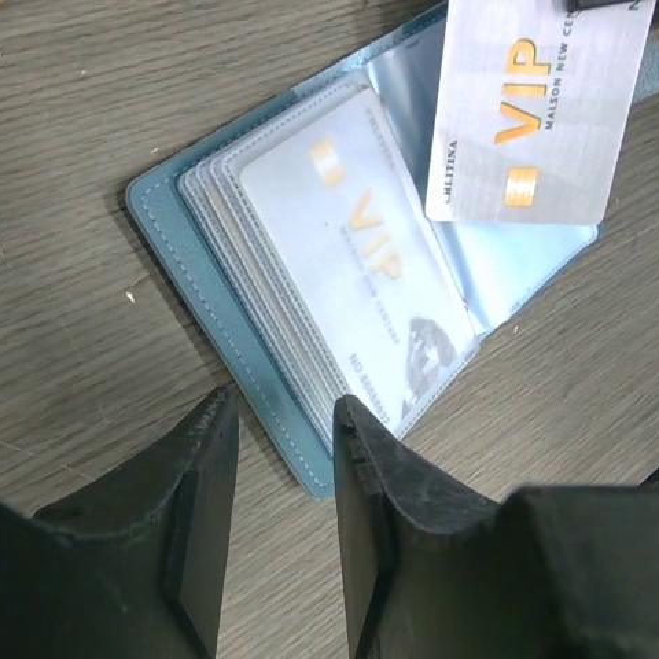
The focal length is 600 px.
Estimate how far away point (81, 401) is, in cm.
14.7
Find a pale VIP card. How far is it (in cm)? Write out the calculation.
Pixel: (541, 62)
Opposite edges: (438, 97), (625, 120)
Apparent span = √((625 − 438)² + (120 − 97)²) = 188 px
Physical span ≈ 5.3 cm
Depth = focal length × physical span / apparent span = 600 × 5.3 / 188 = 16.9 cm
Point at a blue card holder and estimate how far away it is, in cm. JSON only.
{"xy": [508, 257], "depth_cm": 20.0}
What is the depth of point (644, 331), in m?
0.266
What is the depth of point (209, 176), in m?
0.140
